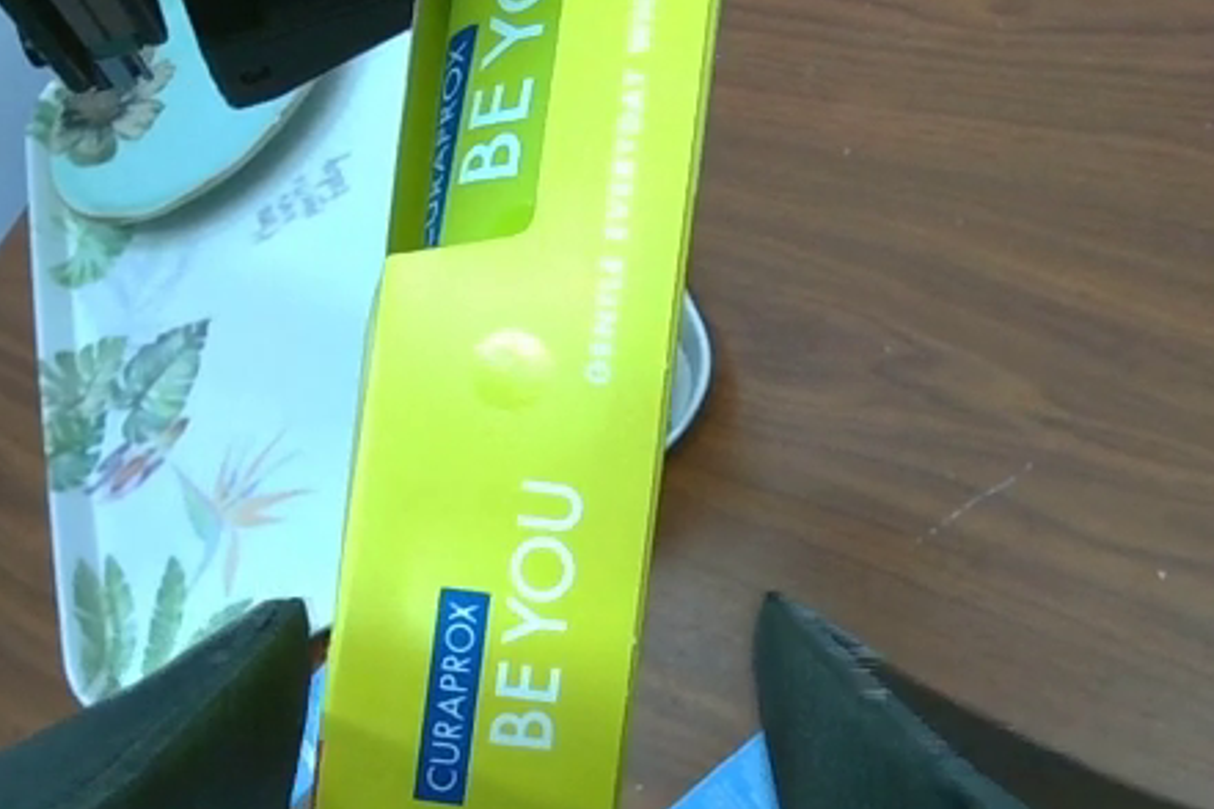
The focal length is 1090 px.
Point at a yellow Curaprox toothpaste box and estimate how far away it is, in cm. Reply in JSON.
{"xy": [483, 653], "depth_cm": 10.7}
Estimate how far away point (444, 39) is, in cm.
13.4
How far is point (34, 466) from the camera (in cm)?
55.3
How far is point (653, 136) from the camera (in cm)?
11.4
